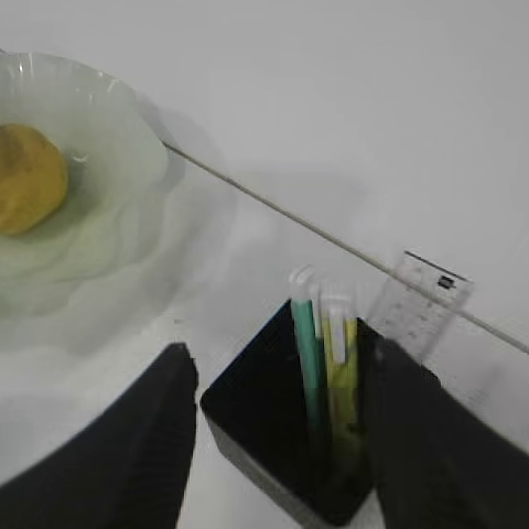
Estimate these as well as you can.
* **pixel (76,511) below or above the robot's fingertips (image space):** below
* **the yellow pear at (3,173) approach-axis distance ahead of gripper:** 22 cm
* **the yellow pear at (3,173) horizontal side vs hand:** left
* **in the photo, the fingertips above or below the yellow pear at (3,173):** below
